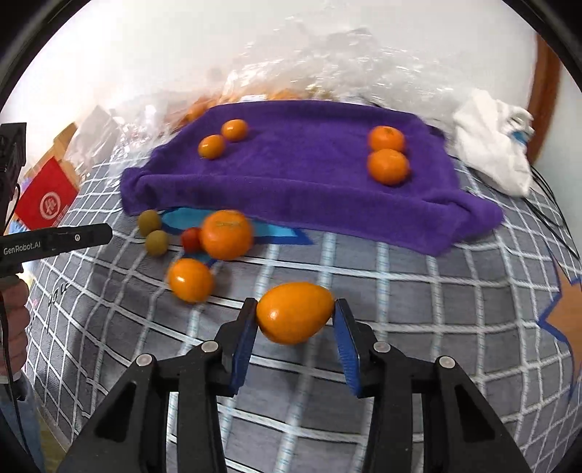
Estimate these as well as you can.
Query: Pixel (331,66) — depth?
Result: Around 304 mm.
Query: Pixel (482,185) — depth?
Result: Around 207 mm.
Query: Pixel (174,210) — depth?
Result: Around 215 mm.
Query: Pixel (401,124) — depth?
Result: Around 257 mm.
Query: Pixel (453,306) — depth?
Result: Around 131 mm.
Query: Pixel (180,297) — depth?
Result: Around 143 mm.
